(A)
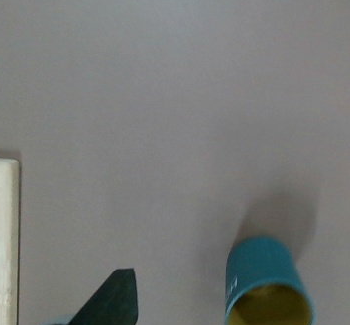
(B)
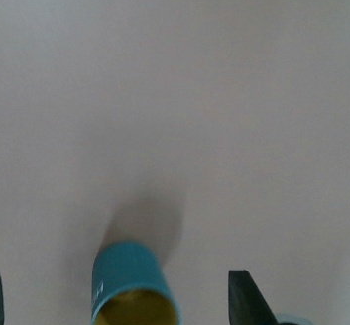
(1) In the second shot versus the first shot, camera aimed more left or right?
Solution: right
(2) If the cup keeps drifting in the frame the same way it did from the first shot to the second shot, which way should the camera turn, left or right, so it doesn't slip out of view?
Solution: left
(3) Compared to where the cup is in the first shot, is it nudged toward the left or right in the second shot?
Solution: left
